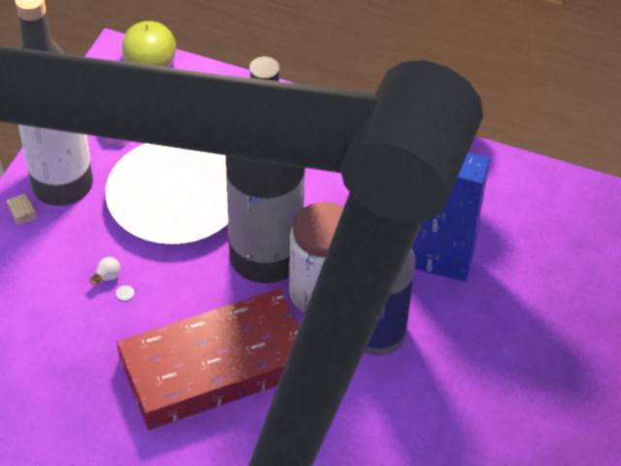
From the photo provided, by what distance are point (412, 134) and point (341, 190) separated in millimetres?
952

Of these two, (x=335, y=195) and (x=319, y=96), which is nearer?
(x=319, y=96)

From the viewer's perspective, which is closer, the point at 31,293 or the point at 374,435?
the point at 374,435

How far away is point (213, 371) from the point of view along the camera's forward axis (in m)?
1.558

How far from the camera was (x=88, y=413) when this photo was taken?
1.565 meters

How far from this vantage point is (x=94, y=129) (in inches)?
36.31

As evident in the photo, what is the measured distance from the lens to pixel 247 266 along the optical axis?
1661 mm

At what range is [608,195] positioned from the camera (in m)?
1.773

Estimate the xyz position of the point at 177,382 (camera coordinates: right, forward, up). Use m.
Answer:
(-0.144, 1.549, -0.161)

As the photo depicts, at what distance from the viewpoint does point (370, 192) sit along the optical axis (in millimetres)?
851

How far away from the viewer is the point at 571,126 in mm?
3120

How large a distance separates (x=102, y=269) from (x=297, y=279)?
0.760 feet

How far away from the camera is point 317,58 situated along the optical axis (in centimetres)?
323.5

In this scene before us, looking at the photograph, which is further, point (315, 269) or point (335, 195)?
point (335, 195)

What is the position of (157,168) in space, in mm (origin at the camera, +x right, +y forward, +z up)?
(-189, 1778, 80)

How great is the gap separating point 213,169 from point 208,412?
342 millimetres

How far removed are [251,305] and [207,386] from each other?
118 mm
